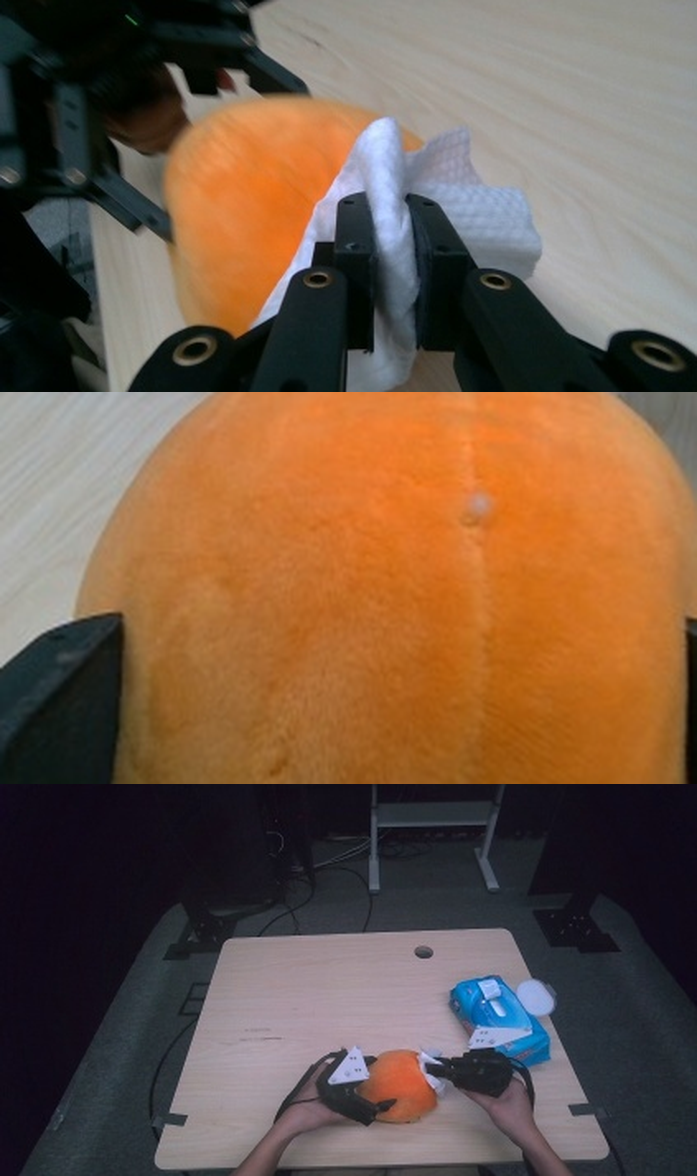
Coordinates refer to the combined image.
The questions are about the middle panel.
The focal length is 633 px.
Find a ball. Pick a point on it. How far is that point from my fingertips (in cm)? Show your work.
Where the fingertips would meet: at (385, 646), depth ~ 11.4 cm
Ball: at (413, 649), depth ~ 7.0 cm
Ahead = object depth - fingertip depth = 7.0 - 11.4 = -4.4 cm
Right of the fingertips ~ 0.0 cm
Down from the fingertips ~ -0.3 cm
Total distance = sqrt(ahead**2 + right**2 + down**2) = sqrt((-4.4)**2 + 0.0**2 + (-0.3)**2) = 4.4 cm
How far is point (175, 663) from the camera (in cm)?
7.8
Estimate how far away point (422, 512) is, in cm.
7.4
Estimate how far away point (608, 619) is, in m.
0.07
